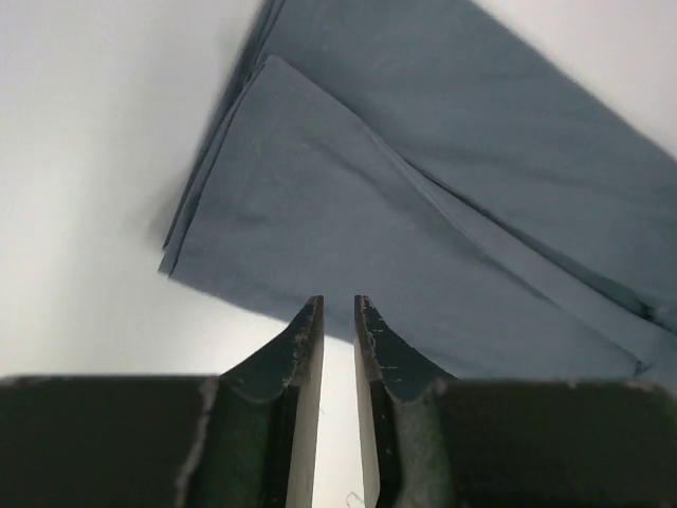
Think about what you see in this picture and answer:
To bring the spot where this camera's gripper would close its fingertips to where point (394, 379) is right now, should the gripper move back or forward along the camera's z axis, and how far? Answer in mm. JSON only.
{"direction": "back", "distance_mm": 74}

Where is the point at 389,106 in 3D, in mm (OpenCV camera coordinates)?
(31, -90, 263)

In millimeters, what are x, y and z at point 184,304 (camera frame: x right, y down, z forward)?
(-100, 36, 263)

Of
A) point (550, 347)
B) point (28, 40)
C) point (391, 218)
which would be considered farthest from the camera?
point (550, 347)

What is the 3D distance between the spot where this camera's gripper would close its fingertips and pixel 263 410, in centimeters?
10.7

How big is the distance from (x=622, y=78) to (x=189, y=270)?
13.01 inches

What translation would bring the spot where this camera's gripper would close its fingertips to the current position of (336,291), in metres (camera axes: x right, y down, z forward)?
(-0.001, 0.012, 0.134)

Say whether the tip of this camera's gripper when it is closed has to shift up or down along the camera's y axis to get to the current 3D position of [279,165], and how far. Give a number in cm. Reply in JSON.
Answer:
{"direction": "up", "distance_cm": 6.9}

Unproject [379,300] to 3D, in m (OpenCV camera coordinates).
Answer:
(0.027, 0.036, 0.292)

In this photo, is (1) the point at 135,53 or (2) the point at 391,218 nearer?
(1) the point at 135,53

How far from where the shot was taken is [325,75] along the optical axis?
0.248m

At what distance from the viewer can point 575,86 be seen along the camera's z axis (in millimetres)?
288

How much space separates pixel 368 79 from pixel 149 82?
0.127 metres

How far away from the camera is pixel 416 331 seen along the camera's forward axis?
0.306m

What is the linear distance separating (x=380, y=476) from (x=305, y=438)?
18mm

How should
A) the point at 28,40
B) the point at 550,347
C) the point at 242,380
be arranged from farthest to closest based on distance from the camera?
the point at 550,347 → the point at 28,40 → the point at 242,380

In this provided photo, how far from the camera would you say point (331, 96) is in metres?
0.253

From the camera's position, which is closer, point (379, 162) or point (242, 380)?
point (242, 380)

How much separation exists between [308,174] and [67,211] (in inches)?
5.58

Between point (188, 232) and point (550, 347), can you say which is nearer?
point (188, 232)

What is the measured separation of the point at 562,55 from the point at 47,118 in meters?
0.321

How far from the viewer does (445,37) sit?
10.16 inches

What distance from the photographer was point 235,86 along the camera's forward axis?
0.239m

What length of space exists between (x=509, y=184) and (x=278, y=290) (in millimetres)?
179

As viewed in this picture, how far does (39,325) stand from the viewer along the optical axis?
0.810 feet

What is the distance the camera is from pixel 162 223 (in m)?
0.249

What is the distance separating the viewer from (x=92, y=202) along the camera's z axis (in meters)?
0.237
